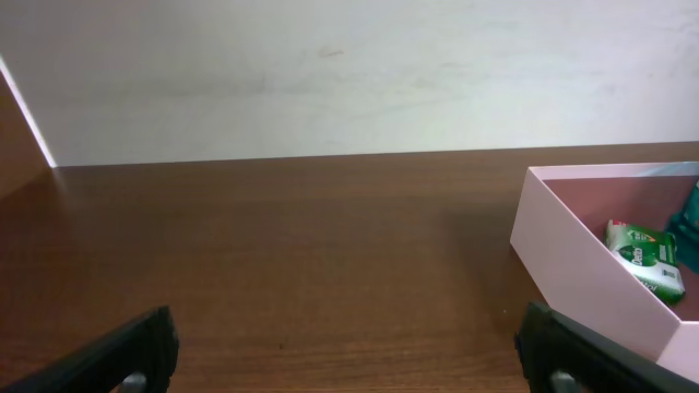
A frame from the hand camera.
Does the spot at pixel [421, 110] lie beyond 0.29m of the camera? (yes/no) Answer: Yes.
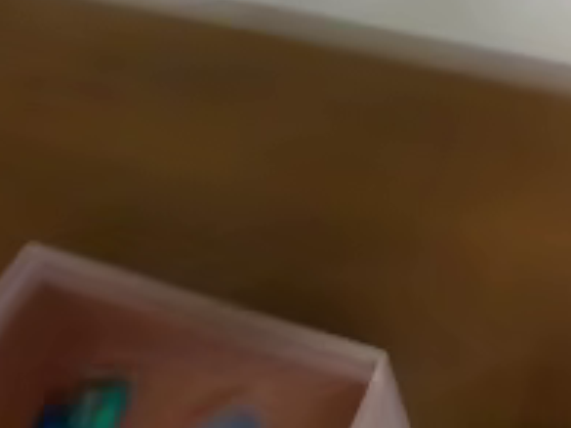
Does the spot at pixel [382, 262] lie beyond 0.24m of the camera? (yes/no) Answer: Yes.
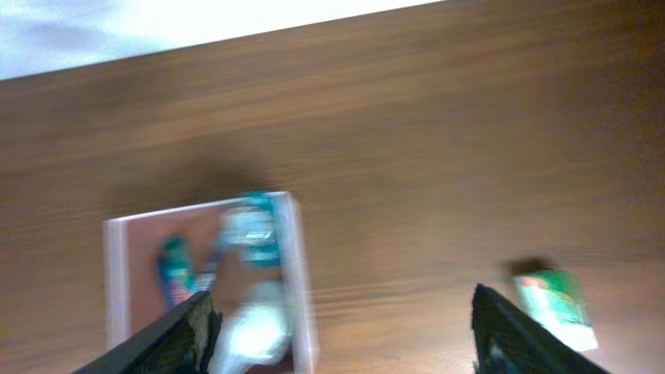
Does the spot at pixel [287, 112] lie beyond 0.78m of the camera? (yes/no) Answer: No.
